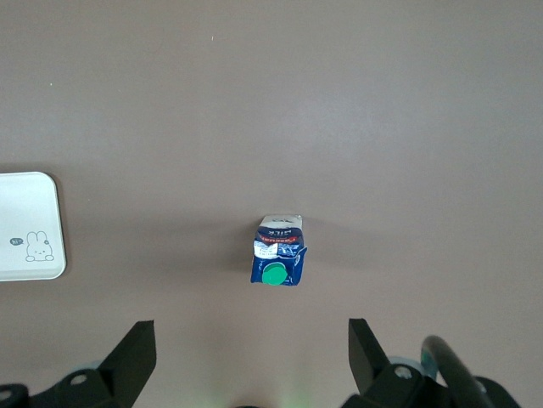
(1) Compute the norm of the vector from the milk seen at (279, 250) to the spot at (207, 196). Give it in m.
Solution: 0.253 m.
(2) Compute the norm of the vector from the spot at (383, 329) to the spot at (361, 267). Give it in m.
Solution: 0.140 m.
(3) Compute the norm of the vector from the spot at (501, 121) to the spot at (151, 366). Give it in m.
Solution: 0.696 m.
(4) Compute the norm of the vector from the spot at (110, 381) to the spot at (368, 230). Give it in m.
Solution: 0.579 m.
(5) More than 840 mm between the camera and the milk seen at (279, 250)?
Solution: No.
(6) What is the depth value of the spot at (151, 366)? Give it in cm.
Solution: 15.0 cm.
